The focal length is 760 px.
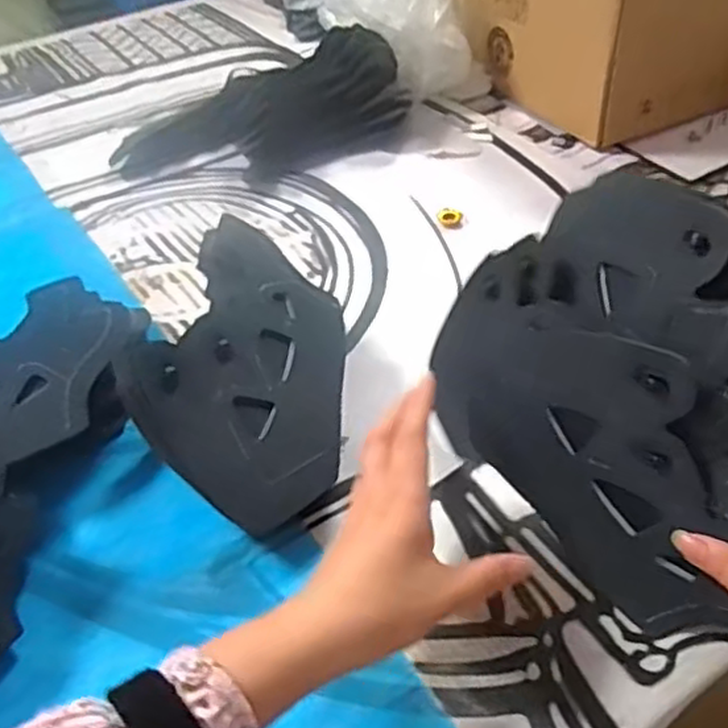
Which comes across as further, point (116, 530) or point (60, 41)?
point (60, 41)

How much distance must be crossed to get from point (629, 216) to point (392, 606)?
0.791ft

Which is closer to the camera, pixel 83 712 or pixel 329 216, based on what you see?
pixel 83 712

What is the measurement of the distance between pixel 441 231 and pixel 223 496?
33.6cm

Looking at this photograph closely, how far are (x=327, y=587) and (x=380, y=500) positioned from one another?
50 millimetres

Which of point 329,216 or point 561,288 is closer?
point 561,288

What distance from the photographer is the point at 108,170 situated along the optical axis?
2.540 ft

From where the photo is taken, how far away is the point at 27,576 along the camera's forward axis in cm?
45.0

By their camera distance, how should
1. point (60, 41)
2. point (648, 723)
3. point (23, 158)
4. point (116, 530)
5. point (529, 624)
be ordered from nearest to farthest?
point (648, 723) < point (529, 624) < point (116, 530) < point (23, 158) < point (60, 41)

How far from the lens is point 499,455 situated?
42.8 centimetres

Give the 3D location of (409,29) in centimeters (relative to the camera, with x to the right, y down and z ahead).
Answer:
(4.5, -31.4, 76.1)

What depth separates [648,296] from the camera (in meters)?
0.39

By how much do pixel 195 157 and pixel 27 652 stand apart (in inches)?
19.56

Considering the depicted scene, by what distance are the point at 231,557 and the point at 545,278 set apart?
0.24 m

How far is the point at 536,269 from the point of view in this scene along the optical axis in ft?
1.43

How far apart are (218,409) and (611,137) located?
478 millimetres

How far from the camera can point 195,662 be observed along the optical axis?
297 mm

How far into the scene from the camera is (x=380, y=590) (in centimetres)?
33.0

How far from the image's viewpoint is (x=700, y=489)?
1.207ft

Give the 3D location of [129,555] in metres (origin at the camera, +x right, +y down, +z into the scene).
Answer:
(-0.140, 0.116, 0.461)

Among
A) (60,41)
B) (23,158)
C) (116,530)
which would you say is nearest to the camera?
(116,530)

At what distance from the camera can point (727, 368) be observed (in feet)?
1.14

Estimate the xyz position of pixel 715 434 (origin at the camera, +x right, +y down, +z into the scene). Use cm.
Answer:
(17.1, 3.4, 35.9)
